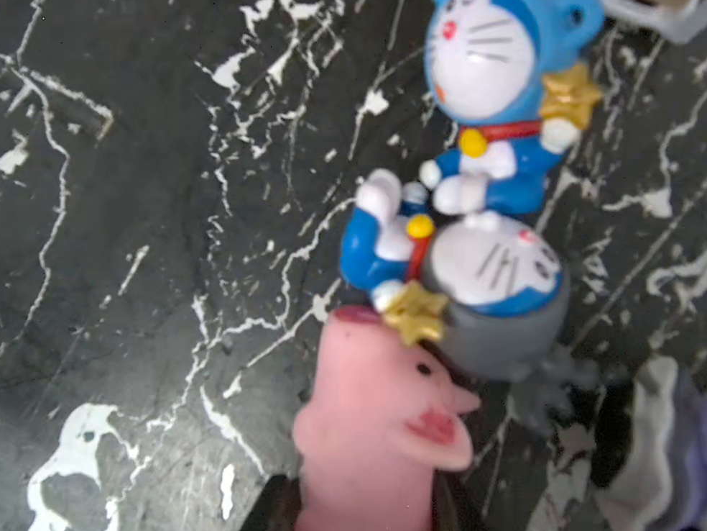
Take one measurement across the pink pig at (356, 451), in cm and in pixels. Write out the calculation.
Physical size: about 2.4 cm
Edges: (293, 428), (434, 479)
Apparent size = sqrt((434 - 293)^2 + (479 - 428)^2) = 150 px
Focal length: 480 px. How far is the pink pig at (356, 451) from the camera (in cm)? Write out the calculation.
Depth = focal length * physical size / apparent size = 480 * 2.4 / 150 = 7.7 cm
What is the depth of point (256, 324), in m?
0.11
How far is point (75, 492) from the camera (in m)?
0.11
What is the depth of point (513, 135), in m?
0.09
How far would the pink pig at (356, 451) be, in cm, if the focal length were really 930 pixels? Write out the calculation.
Depth = focal length * physical size / apparent size = 930 * 2.4 / 150 = 14.9 cm
